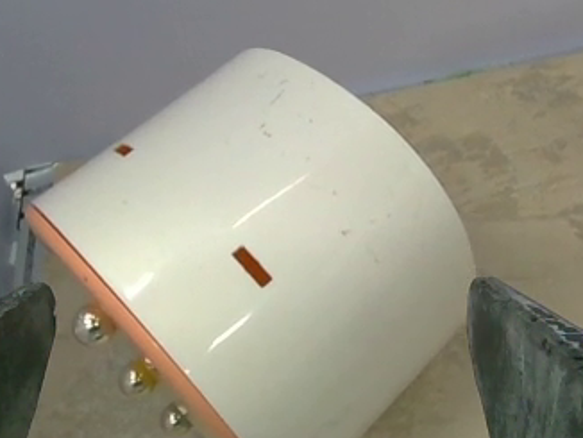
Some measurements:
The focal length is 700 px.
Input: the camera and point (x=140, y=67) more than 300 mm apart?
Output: Yes.
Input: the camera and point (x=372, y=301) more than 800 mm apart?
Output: No.
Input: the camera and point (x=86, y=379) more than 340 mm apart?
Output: Yes.
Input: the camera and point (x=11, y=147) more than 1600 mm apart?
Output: No.
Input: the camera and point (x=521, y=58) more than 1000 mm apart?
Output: No.
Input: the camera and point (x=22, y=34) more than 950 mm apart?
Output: No.
